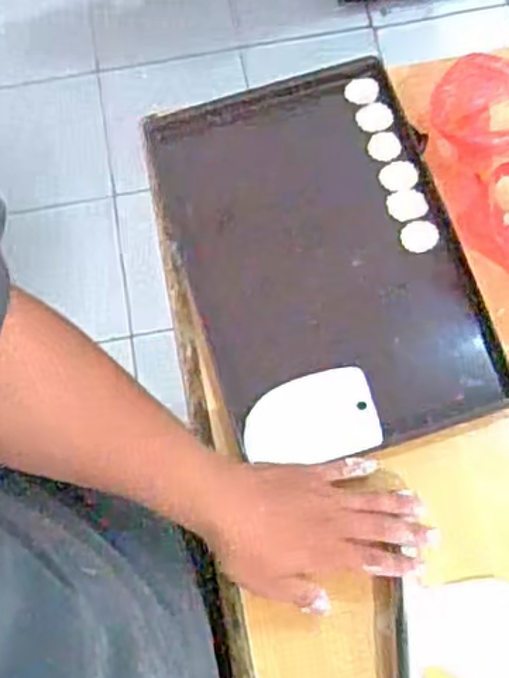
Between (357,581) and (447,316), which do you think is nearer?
(357,581)

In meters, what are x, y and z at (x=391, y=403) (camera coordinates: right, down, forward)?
(0.118, 0.056, 0.697)

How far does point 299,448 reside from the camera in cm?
68.2

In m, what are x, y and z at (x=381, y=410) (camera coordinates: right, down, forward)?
(0.110, 0.062, 0.696)

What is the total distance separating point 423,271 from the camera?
0.745m

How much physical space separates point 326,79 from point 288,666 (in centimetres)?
55.0

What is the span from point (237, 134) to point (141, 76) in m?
1.136

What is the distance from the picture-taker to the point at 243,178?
31.19 inches

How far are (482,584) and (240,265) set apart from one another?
0.352m

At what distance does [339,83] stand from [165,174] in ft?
0.641

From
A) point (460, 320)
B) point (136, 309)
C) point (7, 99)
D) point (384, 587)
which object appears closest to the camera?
point (384, 587)

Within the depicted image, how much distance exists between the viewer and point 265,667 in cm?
64.4

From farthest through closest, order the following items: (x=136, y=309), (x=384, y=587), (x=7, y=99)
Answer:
(x=7, y=99) > (x=136, y=309) > (x=384, y=587)

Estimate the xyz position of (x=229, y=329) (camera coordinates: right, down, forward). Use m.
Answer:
(-0.022, -0.009, 0.735)

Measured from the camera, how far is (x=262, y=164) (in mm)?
796

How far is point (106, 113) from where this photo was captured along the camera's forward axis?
187.4 centimetres

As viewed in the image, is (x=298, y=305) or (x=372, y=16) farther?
(x=372, y=16)

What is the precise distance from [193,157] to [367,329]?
0.239m

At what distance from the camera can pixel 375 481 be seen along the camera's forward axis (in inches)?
25.98

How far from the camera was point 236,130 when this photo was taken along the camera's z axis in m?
0.807

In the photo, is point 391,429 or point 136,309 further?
point 136,309

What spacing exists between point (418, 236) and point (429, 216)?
0.073 feet

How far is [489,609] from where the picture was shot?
0.640m
